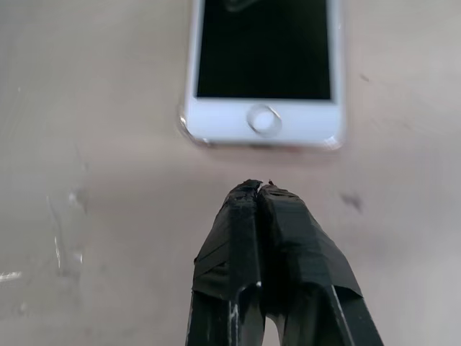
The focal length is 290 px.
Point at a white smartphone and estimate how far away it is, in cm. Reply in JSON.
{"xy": [293, 102], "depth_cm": 11.1}
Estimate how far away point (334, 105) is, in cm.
11.2
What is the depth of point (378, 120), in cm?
11.2
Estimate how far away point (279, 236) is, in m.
0.064
